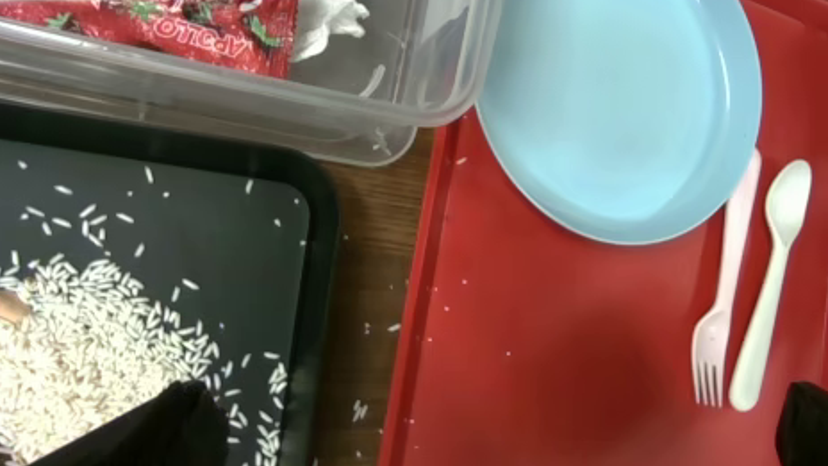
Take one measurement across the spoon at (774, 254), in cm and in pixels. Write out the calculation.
Actual size ≈ 15.7 cm
Endpoints: (741, 411), (795, 161)
Size in the image = √((795 - 741)² + (411 - 161)²) = 256 px
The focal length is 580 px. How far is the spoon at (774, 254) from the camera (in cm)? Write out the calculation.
Distance = focal length × actual size / size in the image = 580 × 15.7 / 256 = 35.6 cm
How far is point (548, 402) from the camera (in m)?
0.31
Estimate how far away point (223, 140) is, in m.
0.24
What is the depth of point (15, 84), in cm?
22.3
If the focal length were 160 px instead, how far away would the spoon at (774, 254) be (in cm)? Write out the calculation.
Distance = focal length × actual size / size in the image = 160 × 15.7 / 256 = 9.8 cm
